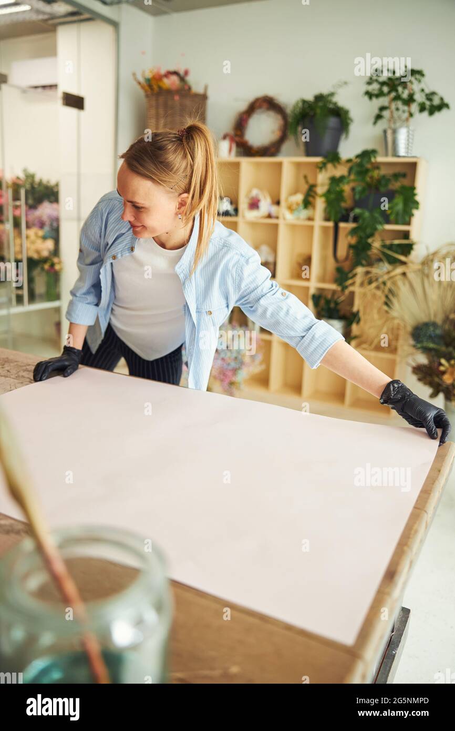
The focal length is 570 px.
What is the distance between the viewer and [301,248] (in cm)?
425

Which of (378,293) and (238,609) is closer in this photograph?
(238,609)

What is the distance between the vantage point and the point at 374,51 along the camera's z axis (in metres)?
3.69

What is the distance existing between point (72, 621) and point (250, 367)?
2.91 m

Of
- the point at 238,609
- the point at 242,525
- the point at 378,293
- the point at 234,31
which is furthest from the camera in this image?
the point at 234,31

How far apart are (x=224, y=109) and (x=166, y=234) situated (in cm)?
298

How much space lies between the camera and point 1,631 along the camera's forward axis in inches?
14.7

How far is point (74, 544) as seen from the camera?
1.35 ft

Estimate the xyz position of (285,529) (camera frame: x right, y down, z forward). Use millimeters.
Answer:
(74, 211, 734)

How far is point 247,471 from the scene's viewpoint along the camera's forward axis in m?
0.89

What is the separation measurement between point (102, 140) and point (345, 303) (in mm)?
2150

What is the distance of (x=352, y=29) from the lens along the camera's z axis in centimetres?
373

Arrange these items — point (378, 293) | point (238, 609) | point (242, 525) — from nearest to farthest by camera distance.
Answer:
point (238, 609), point (242, 525), point (378, 293)

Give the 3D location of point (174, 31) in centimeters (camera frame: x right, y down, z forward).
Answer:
(-40, -252, 432)

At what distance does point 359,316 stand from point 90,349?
2132 mm

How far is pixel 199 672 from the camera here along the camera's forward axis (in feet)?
1.68

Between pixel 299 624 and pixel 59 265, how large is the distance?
389 cm

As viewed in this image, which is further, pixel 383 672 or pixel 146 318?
pixel 146 318

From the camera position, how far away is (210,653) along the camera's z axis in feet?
1.75

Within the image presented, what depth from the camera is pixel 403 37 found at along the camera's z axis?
141 inches

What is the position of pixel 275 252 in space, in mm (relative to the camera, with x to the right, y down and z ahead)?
(356, -835, 4246)

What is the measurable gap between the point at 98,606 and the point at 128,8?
4.70 metres

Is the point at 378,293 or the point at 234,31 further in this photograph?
the point at 234,31
